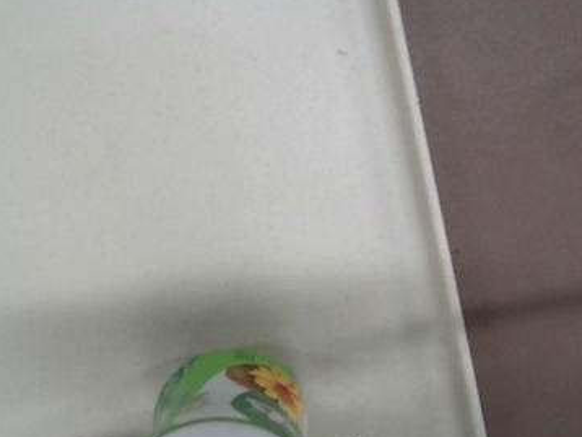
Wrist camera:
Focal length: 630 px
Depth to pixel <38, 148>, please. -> 21.5 centimetres
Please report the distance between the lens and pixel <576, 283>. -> 21.6 centimetres
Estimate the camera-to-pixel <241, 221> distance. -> 21.5 centimetres
